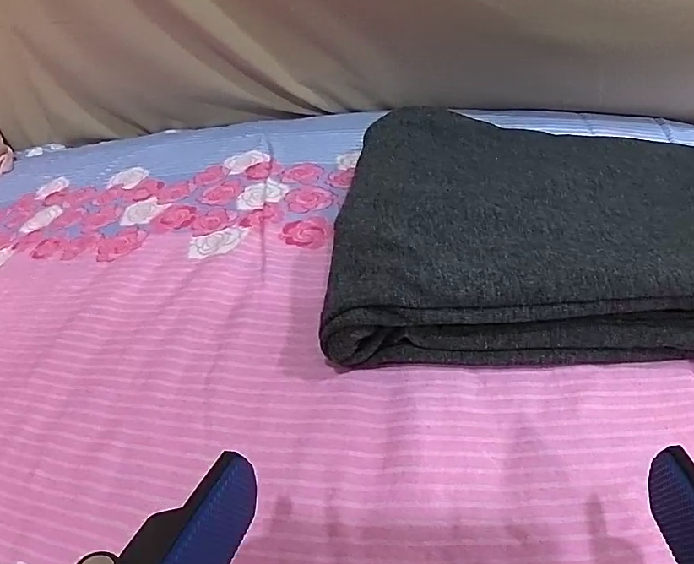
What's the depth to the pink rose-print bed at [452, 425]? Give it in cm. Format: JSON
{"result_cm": 17.9}
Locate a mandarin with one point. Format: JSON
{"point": null}
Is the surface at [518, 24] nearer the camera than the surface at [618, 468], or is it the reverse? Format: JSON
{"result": "surface at [618, 468]"}
